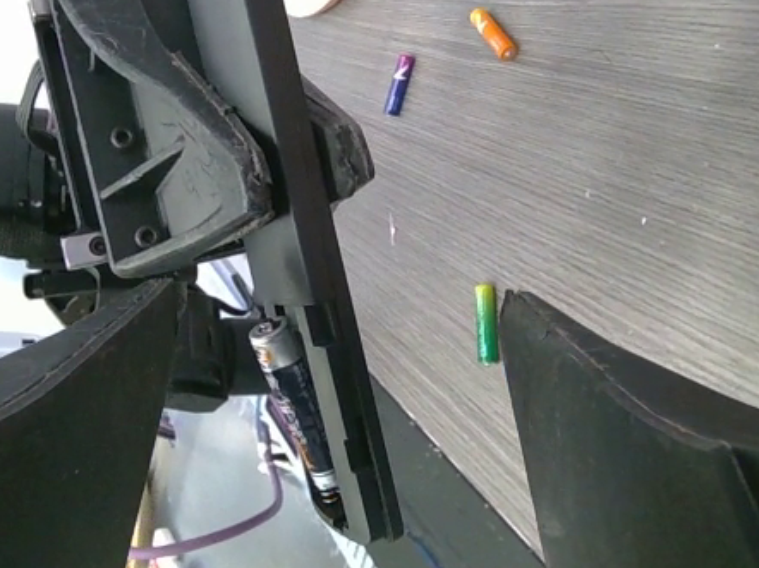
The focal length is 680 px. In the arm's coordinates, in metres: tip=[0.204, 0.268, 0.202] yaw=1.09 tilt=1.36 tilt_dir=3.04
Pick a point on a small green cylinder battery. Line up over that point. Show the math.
Small green cylinder battery: at (486, 292)
Going straight down, the gripper lands at: (336, 300)
Offset right in the picture: about -0.149 m, after correcting for the viewing angle (in raw pixels, the point is right of the landing spot)
Offset up in the picture: about 0.037 m
Picture right, in the arm's axes = (cos(yaw), sin(yaw)) = (cos(1.09), sin(1.09)) = (0.462, 0.887)
Picture up, in the arm's axes = (-sin(yaw), cos(yaw)) = (-0.887, 0.462)
Move = offset right * picture right + offset up * picture up = -0.149 * (0.462, 0.887) + 0.037 * (-0.887, 0.462) = (-0.102, -0.115) m
New position = tip + move = (0.204, 0.268) + (-0.102, -0.115) = (0.102, 0.153) m
Length of the move = sqrt((-0.102)^2 + (-0.115)^2) = 0.154 m
Lined up already (within 0.02 m)? 0.154 >= 0.02, so no
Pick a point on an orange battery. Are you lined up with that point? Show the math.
Orange battery: at (481, 21)
Going straight down, the gripper lands at: (336, 300)
Offset right in the picture: about -0.131 m, after correcting for the viewing angle (in raw pixels, the point is right of the landing spot)
Offset up in the picture: about 0.192 m
Picture right, in the arm's axes = (cos(yaw), sin(yaw)) = (cos(1.09), sin(1.09)) = (0.462, 0.887)
Picture up, in the arm's axes = (-sin(yaw), cos(yaw)) = (-0.887, 0.462)
Move = offset right * picture right + offset up * picture up = -0.131 * (0.462, 0.887) + 0.192 * (-0.887, 0.462) = (-0.231, -0.027) m
New position = tip + move = (0.204, 0.268) + (-0.231, -0.027) = (-0.027, 0.241) m
Length of the move = sqrt((-0.231)^2 + (-0.027)^2) = 0.233 m
Lined up (within 0.02 m)? 0.233 >= 0.02, so no
